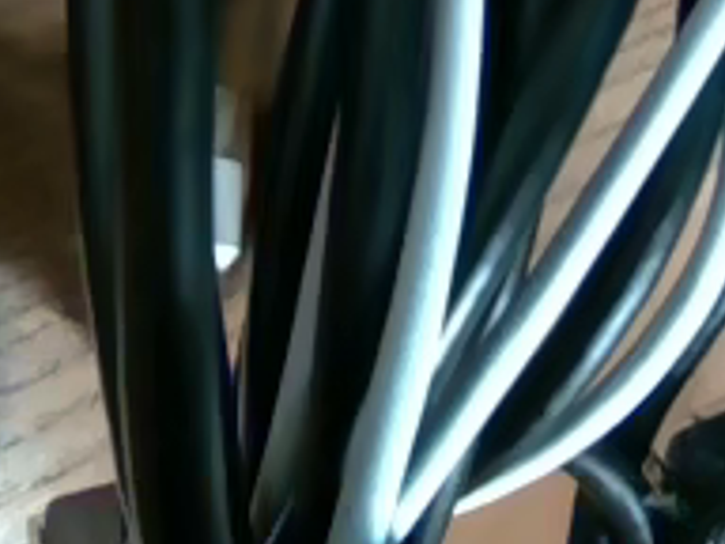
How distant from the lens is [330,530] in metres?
0.08

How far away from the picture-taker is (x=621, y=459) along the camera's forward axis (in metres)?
0.10

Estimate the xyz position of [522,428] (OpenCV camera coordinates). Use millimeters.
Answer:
(13, 13, 102)

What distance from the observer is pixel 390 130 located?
8.4 cm

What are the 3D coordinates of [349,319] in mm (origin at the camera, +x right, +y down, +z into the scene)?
(-1, 3, 84)

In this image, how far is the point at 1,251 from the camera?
0.16 m

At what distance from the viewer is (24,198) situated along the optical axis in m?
0.16

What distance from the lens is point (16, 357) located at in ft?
0.55

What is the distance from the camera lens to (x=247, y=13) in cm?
17.2

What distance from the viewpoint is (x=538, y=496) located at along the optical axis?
26.1cm

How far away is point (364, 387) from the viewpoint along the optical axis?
0.08 metres
